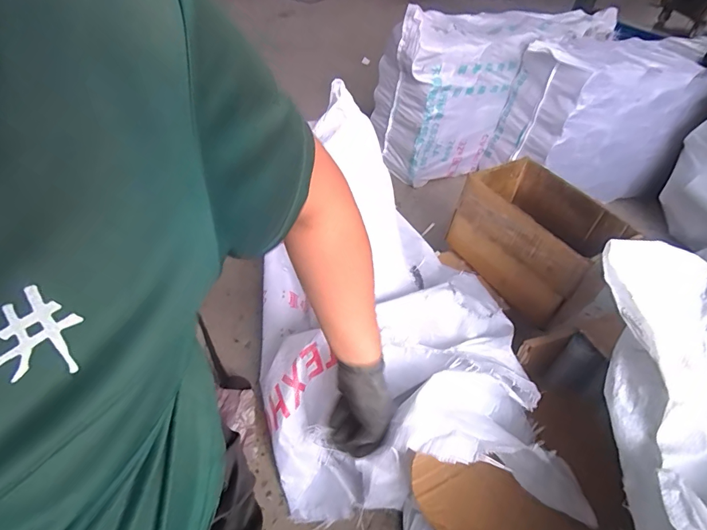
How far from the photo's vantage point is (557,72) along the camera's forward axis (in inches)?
45.99

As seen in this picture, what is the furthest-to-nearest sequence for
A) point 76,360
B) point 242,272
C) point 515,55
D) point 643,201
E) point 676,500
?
point 643,201 > point 515,55 > point 242,272 > point 676,500 > point 76,360

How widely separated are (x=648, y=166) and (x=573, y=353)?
3.314 feet

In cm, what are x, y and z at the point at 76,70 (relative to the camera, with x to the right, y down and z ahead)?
(-10.3, -7.2, 15.3)

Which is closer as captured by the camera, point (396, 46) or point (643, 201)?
point (396, 46)

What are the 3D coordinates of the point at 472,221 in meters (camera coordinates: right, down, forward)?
(0.265, -0.096, 0.913)

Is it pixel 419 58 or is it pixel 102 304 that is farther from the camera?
pixel 419 58

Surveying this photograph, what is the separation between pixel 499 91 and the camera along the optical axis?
1329 mm

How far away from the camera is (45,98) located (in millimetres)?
147

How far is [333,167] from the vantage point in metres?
0.431

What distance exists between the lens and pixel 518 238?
0.827 m

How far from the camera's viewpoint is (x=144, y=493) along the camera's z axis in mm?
245

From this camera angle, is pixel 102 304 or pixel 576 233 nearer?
pixel 102 304

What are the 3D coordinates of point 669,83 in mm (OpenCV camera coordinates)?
(927, -532, 1210)

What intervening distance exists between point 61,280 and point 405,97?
1266mm

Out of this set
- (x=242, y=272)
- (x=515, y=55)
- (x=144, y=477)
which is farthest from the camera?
(x=515, y=55)

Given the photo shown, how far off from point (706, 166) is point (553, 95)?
1.591 feet

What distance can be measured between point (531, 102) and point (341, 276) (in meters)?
1.106

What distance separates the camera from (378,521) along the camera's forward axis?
0.712m

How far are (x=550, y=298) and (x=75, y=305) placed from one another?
808mm

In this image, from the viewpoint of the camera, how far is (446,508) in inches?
23.03

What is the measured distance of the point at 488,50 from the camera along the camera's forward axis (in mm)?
1190

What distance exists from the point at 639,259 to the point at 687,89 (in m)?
1.147
